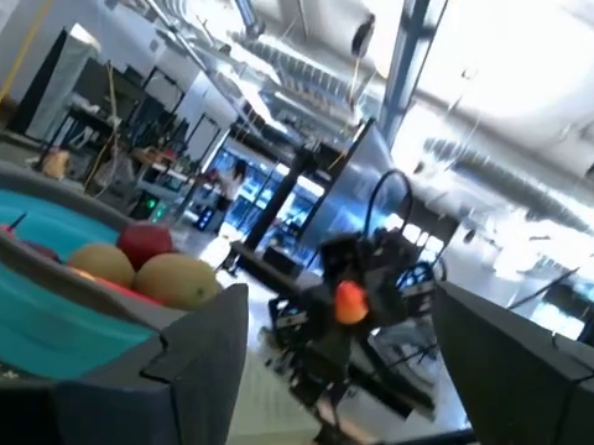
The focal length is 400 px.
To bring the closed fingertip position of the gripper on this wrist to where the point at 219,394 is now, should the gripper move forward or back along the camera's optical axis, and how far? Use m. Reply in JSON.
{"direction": "back", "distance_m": 0.030}

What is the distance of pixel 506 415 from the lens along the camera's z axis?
0.07 meters

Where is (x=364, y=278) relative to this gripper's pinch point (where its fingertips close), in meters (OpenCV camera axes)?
(0.065, 0.044, 0.344)

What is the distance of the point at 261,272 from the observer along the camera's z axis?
125.9cm

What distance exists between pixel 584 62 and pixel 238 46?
3739 mm

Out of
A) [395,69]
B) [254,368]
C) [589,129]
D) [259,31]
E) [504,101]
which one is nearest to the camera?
[254,368]

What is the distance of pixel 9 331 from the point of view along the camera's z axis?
215 millimetres

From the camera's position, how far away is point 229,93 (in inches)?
219.61

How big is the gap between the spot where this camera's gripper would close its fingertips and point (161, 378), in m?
0.06

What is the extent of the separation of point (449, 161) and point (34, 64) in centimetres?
573.5

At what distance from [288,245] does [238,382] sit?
1208mm

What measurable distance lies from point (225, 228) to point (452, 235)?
2983 mm

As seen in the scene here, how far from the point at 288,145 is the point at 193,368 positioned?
221.09 inches

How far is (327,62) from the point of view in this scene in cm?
440.0

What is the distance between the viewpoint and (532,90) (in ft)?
9.98

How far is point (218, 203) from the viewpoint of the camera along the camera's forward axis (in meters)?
5.62

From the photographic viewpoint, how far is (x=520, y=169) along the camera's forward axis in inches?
155.37

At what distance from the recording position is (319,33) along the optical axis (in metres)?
4.27

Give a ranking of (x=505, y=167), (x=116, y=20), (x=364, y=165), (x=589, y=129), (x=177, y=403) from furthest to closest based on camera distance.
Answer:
1. (x=116, y=20)
2. (x=505, y=167)
3. (x=589, y=129)
4. (x=364, y=165)
5. (x=177, y=403)

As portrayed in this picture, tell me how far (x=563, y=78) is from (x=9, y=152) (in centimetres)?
547.8

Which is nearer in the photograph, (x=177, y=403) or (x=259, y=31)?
(x=177, y=403)

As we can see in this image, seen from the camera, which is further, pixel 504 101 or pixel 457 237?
pixel 457 237

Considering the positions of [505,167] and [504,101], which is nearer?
[504,101]

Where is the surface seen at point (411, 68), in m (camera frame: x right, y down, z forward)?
(0.692, -0.933, 2.416)

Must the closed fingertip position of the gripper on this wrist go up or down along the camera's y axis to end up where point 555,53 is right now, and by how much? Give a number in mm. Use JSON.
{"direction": "up", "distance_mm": 1123}

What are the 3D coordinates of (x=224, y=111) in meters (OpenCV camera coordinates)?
(-1.010, -1.542, 5.598)

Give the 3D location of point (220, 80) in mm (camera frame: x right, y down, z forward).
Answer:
(-1057, -1965, 5571)
